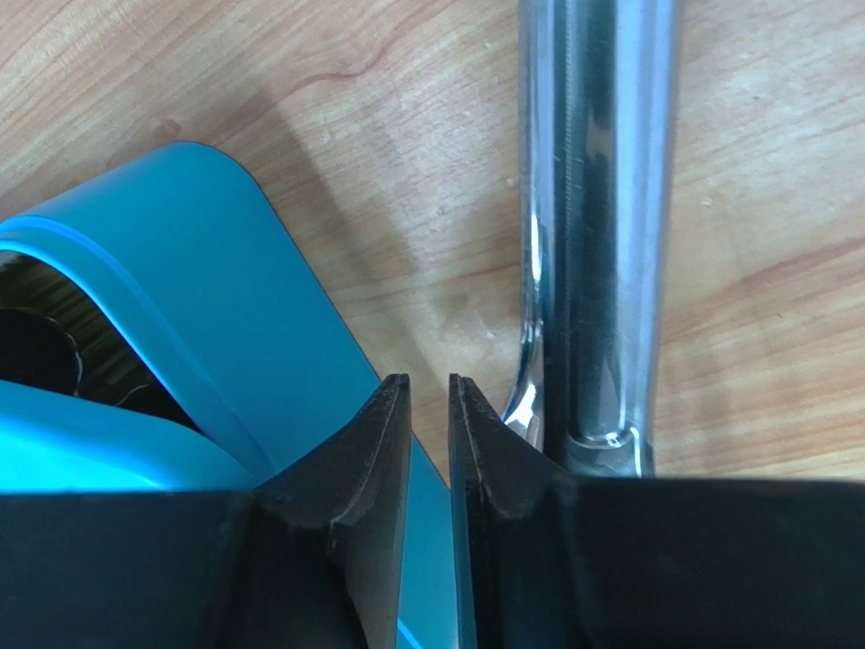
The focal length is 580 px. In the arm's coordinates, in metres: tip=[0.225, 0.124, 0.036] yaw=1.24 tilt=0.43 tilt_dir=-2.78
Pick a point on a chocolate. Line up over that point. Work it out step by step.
Chocolate: pixel (28, 344)
Where the gripper would land: (449, 340)
Offset right in the picture ≈ -0.099 m
Offset up in the picture ≈ 0.011 m
Picture right, in the arm's axes = (cos(yaw), sin(yaw)) = (cos(1.24), sin(1.24)) = (0.325, 0.946)
Picture up, in the arm's axes = (-sin(yaw), cos(yaw)) = (-0.946, 0.325)
Move = offset right * picture right + offset up * picture up = -0.099 * (0.325, 0.946) + 0.011 * (-0.946, 0.325) = (-0.043, -0.090) m
Target = tip + move = (0.225, 0.124) + (-0.043, -0.090) = (0.182, 0.034) m
Length of the move = sqrt((-0.043)^2 + (-0.090)^2) = 0.100 m
Lined up to begin with (within 0.02 m)? 0.100 >= 0.02, so no
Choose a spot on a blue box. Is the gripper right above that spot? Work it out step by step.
Blue box: pixel (217, 278)
Where the gripper would land: (449, 340)
Offset right in the picture ≈ -0.047 m
Offset up in the picture ≈ 0.030 m
Picture right, in the arm's axes = (cos(yaw), sin(yaw)) = (cos(1.24), sin(1.24)) = (0.325, 0.946)
Picture up, in the arm's axes = (-sin(yaw), cos(yaw)) = (-0.946, 0.325)
Move = offset right * picture right + offset up * picture up = -0.047 * (0.325, 0.946) + 0.030 * (-0.946, 0.325) = (-0.044, -0.035) m
Target = tip + move = (0.225, 0.124) + (-0.044, -0.035) = (0.181, 0.089) m
Length of the move = sqrt((-0.044)^2 + (-0.035)^2) = 0.056 m
Lined up (within 0.02 m)? 0.056 >= 0.02, so no
